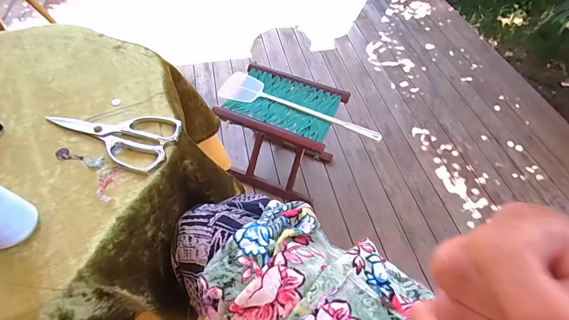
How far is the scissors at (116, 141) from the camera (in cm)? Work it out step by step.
Edge pixels: (47, 120), (181, 121)
Actual span across the view ≈ 17.1 cm
Apparent span = sqrt((181 - 47)^2 + (121 - 120)^2) = 134 px
Focal length ≈ 310 px
Distance = focal length * actual span / apparent span = 310 * 17.1 / 134 = 39.6 cm
